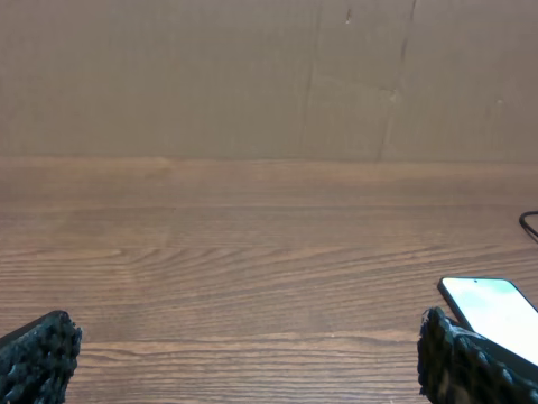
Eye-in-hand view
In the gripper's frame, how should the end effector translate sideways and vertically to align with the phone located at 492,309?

Right by 0.223 meters; down by 0.164 meters.

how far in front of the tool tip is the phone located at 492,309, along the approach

About 0.188 meters.

